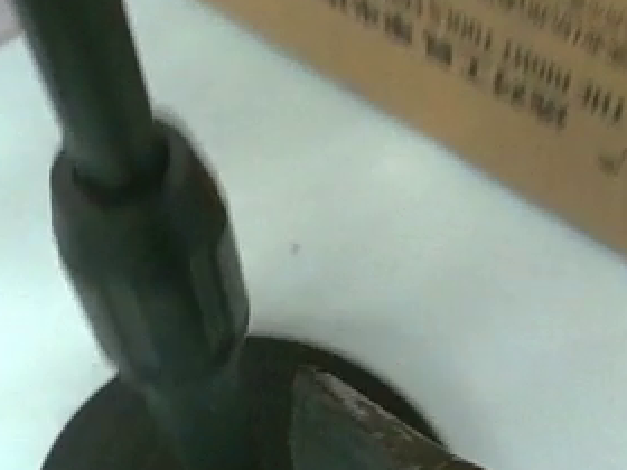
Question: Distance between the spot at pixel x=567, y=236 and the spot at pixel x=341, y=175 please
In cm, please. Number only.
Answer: 6.6

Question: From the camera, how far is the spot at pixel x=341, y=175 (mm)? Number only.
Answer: 309

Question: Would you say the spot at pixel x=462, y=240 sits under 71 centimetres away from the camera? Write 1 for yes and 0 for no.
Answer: 1

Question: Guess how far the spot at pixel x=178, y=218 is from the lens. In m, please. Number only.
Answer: 0.121

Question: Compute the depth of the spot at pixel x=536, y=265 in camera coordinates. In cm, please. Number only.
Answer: 28.7

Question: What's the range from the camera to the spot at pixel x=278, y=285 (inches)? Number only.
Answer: 11.3

